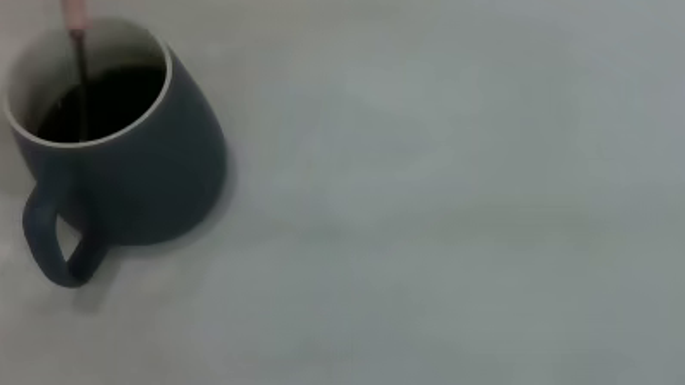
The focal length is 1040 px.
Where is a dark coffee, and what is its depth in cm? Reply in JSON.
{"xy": [124, 91], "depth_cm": 53.8}
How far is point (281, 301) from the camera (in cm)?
53.9
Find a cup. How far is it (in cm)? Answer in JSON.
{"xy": [143, 183], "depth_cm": 51.8}
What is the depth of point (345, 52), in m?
0.622
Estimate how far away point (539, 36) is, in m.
0.626
